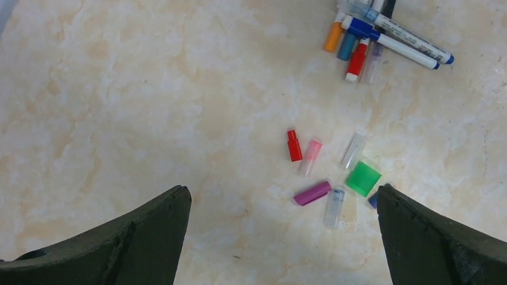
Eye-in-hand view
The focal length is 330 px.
sideways move to the blue cap seen at (348, 42): 3 in to the right.
sideways move to the larger green cap seen at (362, 180): 3 in to the right.
gripper advance to level with the blue cap seen at (348, 42): 9 in.
gripper advance to level with the purple cap seen at (317, 191): 5 in.
required lateral move for the purple cap seen at (317, 191): Right.
